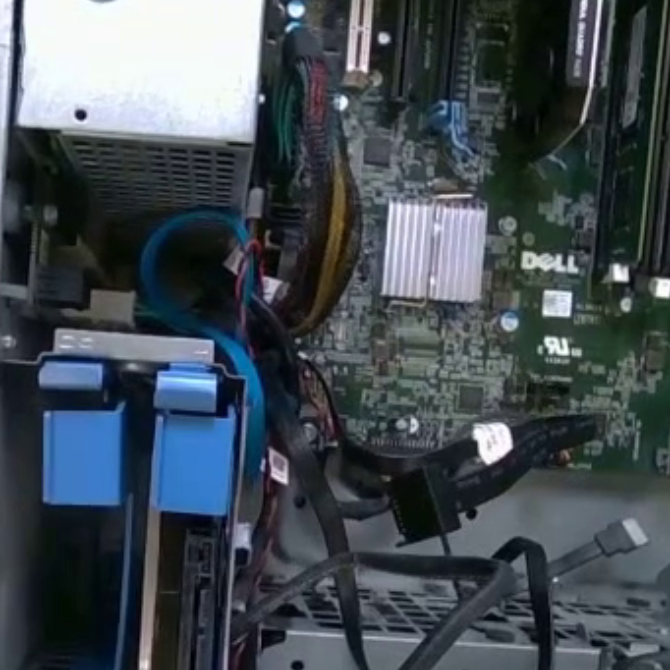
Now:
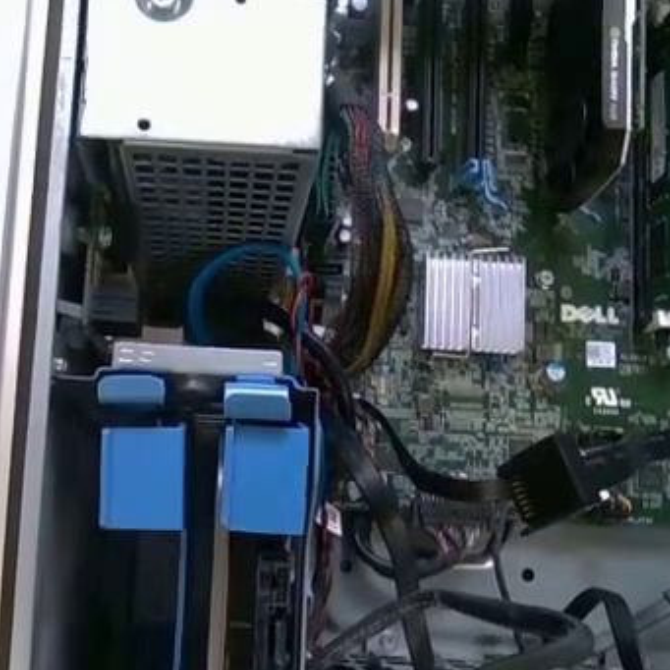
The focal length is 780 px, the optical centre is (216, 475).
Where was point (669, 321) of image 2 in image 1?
[623, 275]
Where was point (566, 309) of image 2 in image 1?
[527, 256]
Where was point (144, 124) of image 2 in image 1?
[80, 114]
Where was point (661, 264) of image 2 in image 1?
[622, 216]
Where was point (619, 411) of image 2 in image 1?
[570, 360]
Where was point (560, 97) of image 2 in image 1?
[533, 38]
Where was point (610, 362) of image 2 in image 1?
[565, 311]
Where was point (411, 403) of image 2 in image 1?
[368, 349]
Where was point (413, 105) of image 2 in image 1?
[385, 38]
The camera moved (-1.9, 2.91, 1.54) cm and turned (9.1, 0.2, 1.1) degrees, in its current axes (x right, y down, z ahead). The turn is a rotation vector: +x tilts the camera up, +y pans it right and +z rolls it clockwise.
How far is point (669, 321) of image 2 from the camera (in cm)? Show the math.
Match in image 1: (623, 275)
Lens distortion: small
With the camera's turn undone = (623, 275) rotated by (-9.1, -0.2, -1.1) degrees = (606, 396)
Disparity in y = 396 − 321 = 75 px
Pixels from centre = 396 − 475 = -79 px
Depth = (focal length × move down − pixels from centre × move ahead) / disparity = (780 × 2.91 − (-79) × 1.54) / 75 = (2269.8 − (-121.66)) / 75 = 2391.46 / 75 = 31.9 cm
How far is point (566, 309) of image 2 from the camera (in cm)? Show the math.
Match in image 1: (527, 256)
Lens distortion: small
With the camera's turn undone = (527, 256) rotated by (-9.1, -0.2, -1.1) degrees = (511, 380)
Disparity in y = 380 − 309 = 71 px
Pixels from centre = 380 − 475 = -95 px
Depth = (focal length × move down − pixels from centre × move ahead) / disparity = (780 × 2.91 − (-95) × 1.54) / 71 = (2269.8 − (-146.3)) / 71 = 2416.1 / 71 = 34.0 cm
